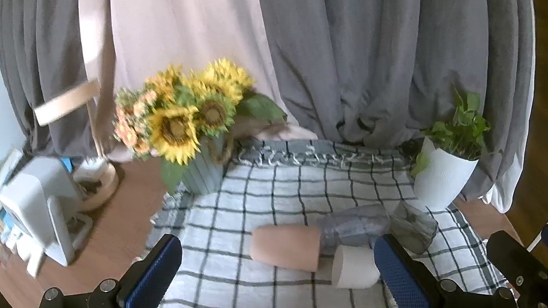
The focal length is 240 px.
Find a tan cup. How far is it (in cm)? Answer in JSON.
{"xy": [286, 248], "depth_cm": 33.6}
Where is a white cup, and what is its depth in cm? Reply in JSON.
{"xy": [355, 272], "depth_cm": 29.9}
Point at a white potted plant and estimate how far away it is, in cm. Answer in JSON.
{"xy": [447, 173], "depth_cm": 39.5}
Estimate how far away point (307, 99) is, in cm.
58.8
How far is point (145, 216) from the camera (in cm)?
45.4
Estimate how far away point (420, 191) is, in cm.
48.3
